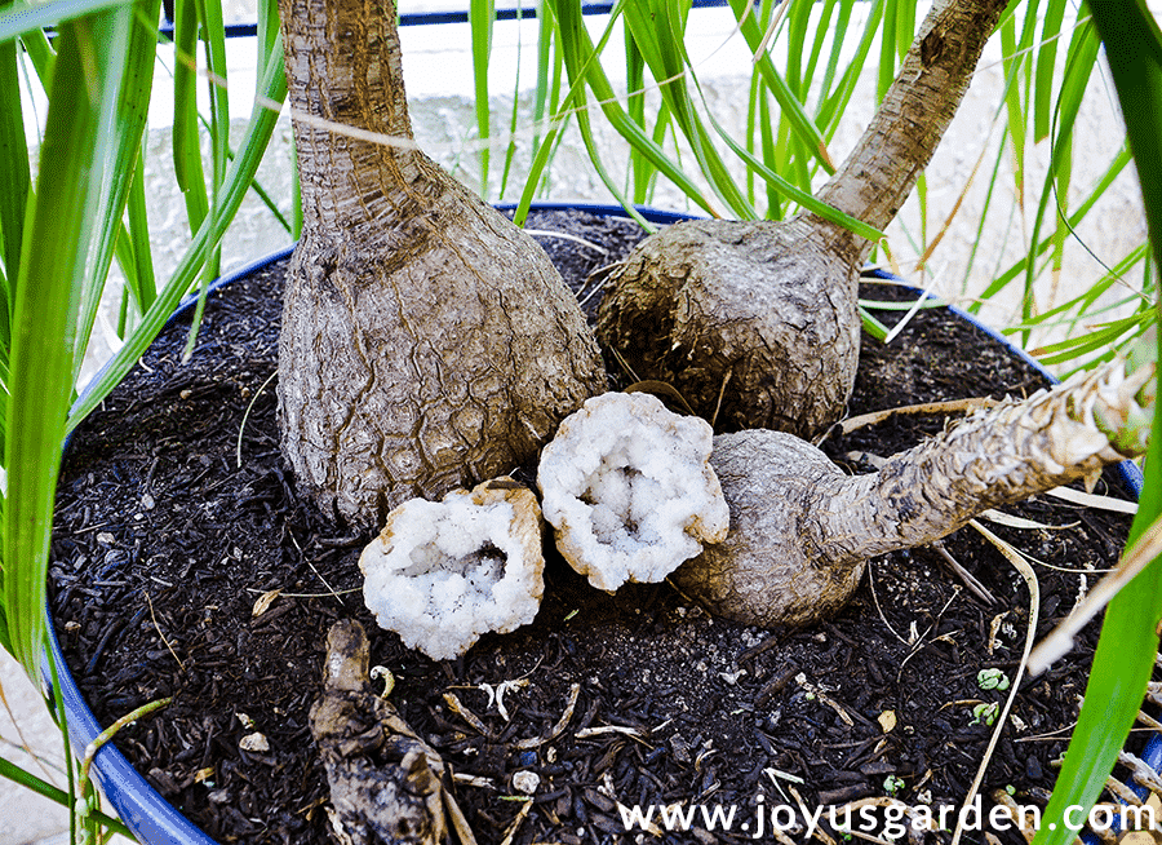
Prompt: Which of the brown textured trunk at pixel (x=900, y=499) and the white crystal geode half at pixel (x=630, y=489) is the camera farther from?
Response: The white crystal geode half.

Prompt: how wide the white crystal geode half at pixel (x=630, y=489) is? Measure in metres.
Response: About 0.077 m.

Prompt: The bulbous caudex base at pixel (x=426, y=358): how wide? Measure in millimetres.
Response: About 147 mm.

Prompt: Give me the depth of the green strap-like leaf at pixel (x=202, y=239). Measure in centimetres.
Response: About 51.6 cm.

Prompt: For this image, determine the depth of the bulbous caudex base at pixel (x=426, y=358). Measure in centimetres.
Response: About 50.0 cm.

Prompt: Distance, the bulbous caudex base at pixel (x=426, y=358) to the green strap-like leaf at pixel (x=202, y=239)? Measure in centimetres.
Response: About 11.9 cm.

